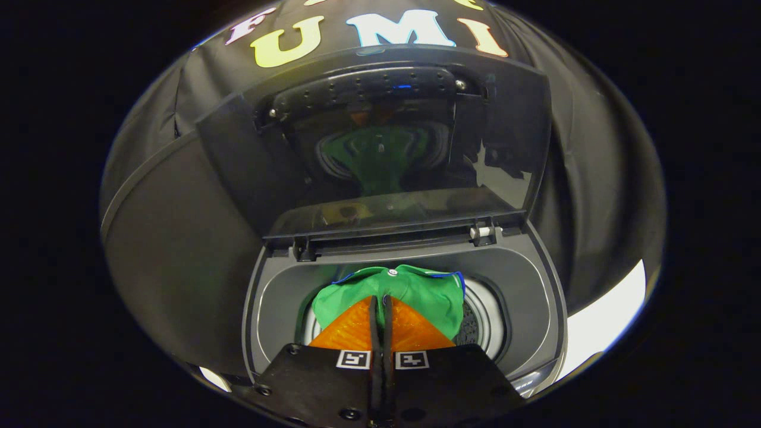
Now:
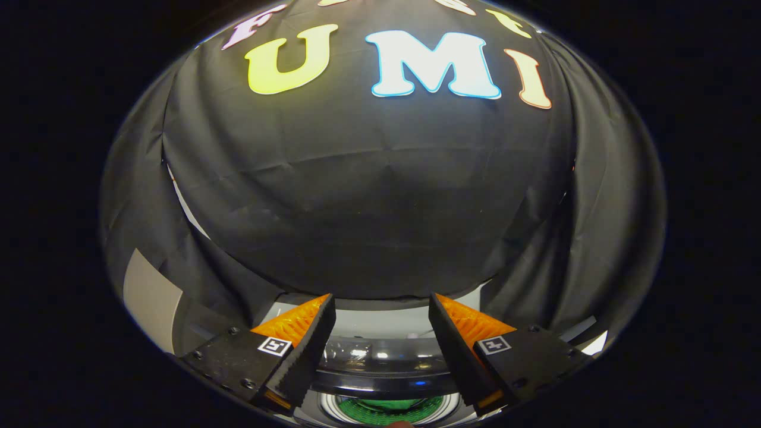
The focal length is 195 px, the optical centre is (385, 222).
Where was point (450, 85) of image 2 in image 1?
[414, 43]
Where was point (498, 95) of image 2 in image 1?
[454, 46]
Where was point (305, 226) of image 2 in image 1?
[307, 170]
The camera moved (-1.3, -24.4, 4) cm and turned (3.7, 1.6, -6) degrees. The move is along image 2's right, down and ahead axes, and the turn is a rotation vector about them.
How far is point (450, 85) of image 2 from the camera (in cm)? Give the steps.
Same point in image 1: (414, 43)
Lens distortion: too large to triangulate
Depth by eye ≈ 37.1 cm
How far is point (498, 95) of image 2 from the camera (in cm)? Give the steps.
Same point in image 1: (454, 46)
Lens distortion: too large to triangulate
Depth by eye ≈ 36.8 cm
